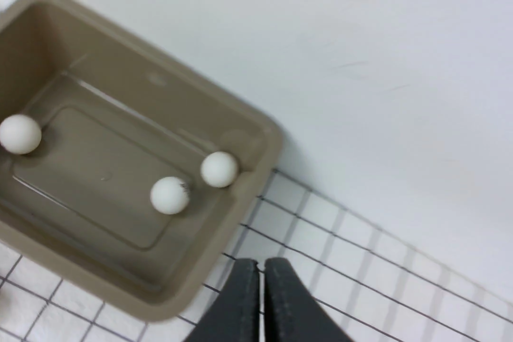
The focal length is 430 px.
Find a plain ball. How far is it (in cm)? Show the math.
Pixel: (18, 127)
Edges: (5, 148), (34, 120)
Span in the image = √((34 - 5)² + (148 - 120)²) = 40 px
Actual span ≈ 3.9 cm
Depth = focal length × actual span / span in the image = 430 × 3.9 / 40 = 41.9 cm
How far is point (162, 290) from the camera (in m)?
0.429
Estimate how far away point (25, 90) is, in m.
0.465
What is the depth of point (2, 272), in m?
0.417
